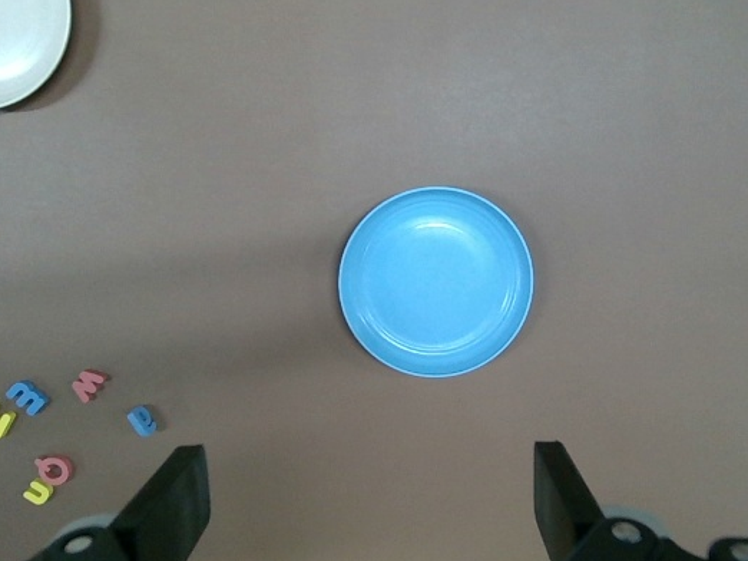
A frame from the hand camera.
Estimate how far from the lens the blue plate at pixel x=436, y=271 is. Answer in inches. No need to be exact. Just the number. 23
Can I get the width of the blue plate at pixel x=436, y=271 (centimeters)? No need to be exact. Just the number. 20
